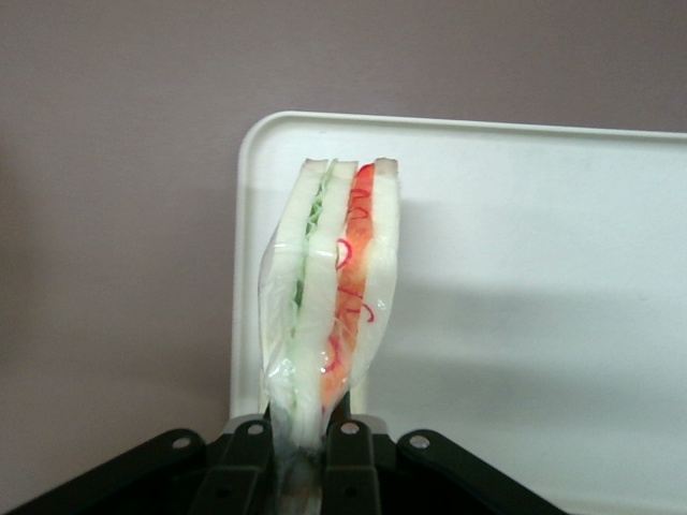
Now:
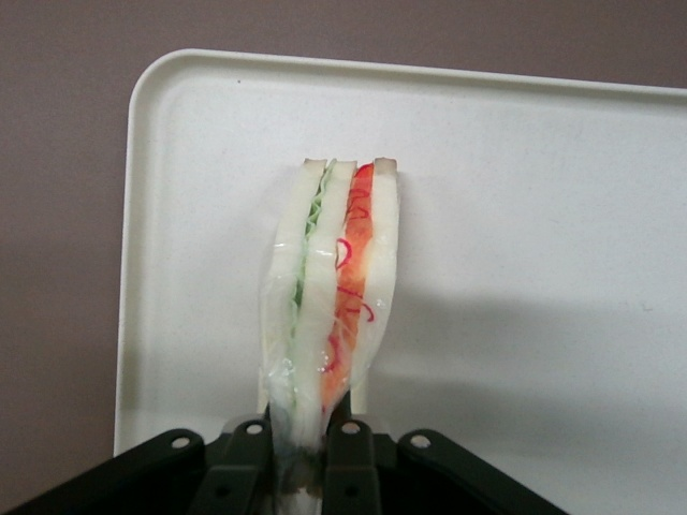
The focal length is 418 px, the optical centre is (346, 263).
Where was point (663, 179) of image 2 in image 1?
[654, 200]
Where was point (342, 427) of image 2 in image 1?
on the gripper
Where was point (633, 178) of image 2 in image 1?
[630, 199]
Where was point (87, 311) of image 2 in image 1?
[205, 313]
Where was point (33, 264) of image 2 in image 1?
[163, 277]
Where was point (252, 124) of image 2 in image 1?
hidden
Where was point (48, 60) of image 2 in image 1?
[174, 121]
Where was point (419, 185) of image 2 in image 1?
[464, 209]
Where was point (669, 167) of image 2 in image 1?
[658, 191]
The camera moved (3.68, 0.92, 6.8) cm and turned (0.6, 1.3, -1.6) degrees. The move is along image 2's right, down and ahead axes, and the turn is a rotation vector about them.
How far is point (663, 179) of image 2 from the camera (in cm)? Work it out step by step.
In image 1: (654, 200)
Lens distortion: small
Corrected for the turn = (654, 200) rotated by (-0.6, -1.3, 1.6) degrees = (641, 214)
Disparity in y = 214 - 179 = 35 px
Pixels from centre = 214 - 263 = -49 px
Depth = (focal length * move down - pixels from centre * move ahead) / disparity = (418 * 0.92 - (-49) * 6.8) / 35 = (384.56 - (-333.2)) / 35 = 717.76 / 35 = 20.5 cm
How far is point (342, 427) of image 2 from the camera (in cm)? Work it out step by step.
In image 1: it moves with the camera, so can't triangulate
Depth by eye ~ 11.8 cm
